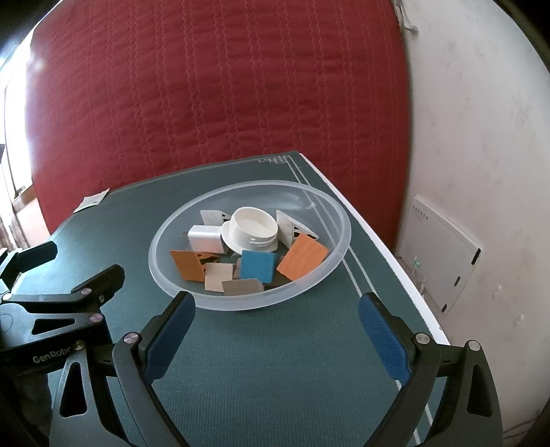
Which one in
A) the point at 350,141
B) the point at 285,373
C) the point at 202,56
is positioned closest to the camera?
the point at 285,373

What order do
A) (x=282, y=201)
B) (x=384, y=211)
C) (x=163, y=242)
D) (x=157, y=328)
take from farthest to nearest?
(x=384, y=211), (x=282, y=201), (x=163, y=242), (x=157, y=328)

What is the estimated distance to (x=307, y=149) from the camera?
644 mm

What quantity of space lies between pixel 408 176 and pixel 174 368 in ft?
3.20

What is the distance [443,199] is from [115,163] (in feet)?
3.82

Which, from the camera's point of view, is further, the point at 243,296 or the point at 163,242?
the point at 163,242

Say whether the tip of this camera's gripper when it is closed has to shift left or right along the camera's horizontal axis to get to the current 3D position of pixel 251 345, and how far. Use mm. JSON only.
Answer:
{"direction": "left", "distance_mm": 20}

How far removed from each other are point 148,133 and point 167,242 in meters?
0.52

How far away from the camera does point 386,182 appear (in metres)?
0.75

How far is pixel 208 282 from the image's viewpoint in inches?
7.73

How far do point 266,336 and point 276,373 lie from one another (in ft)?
0.11

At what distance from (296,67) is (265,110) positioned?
173 mm

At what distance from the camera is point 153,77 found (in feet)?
1.44

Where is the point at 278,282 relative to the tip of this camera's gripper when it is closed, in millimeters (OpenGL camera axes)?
(2, -9, -57)

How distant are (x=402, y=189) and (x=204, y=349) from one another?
0.92m

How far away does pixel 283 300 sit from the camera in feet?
0.47

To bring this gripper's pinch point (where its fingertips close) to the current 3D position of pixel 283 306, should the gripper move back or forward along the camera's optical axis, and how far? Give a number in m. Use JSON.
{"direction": "forward", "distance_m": 0.050}

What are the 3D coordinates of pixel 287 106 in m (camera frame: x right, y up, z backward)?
(0.037, 0.383, -0.565)

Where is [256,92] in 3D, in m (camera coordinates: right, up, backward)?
(-0.056, 0.416, -0.530)

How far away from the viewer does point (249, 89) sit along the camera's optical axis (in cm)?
52.3

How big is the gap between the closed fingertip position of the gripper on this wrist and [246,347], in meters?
0.06

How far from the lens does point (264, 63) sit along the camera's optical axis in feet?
1.57

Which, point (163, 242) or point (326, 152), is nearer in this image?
point (163, 242)

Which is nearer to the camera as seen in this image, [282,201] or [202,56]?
[282,201]

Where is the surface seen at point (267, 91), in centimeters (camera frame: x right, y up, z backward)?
(-2.2, 42.1, -53.3)

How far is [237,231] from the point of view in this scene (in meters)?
0.21

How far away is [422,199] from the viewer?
2.295 feet
